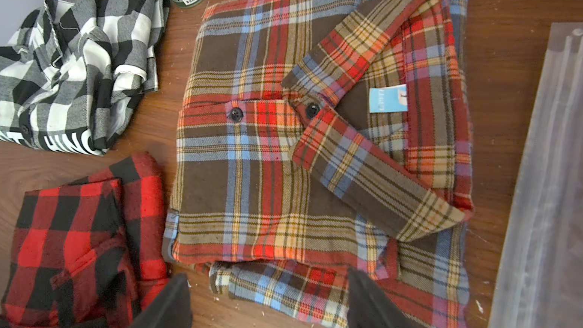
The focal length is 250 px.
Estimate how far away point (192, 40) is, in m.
0.357
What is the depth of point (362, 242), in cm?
19.0
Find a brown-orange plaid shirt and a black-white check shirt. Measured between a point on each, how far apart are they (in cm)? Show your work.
Brown-orange plaid shirt: pixel (277, 151), depth ≈ 22.9 cm
Black-white check shirt: pixel (56, 73), depth ≈ 40.4 cm
Difference across the image ≈ 35.8 cm
Depth difference = 40.4 − 22.9 = 17.5 cm
Distance = √(difference across the image² + depth difference²) = √(35.8² + 17.5²) = 39.8 cm
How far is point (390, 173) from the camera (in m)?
0.183
